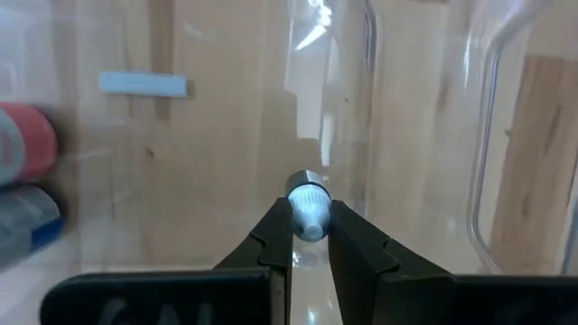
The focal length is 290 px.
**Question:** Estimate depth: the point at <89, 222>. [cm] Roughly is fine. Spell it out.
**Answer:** fifteen centimetres

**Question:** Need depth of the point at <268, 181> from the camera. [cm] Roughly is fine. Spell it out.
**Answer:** fifteen centimetres

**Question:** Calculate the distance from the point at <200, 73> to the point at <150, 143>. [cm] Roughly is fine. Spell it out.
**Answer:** four centimetres

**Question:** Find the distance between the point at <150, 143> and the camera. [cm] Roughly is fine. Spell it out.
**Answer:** fifteen centimetres

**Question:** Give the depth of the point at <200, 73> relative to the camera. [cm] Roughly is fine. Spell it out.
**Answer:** fourteen centimetres

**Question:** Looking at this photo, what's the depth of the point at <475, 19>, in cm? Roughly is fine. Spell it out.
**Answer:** fifteen centimetres

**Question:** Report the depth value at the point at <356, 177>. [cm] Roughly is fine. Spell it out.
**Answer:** sixteen centimetres

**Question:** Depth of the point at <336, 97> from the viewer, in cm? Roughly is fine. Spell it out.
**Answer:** fifteen centimetres

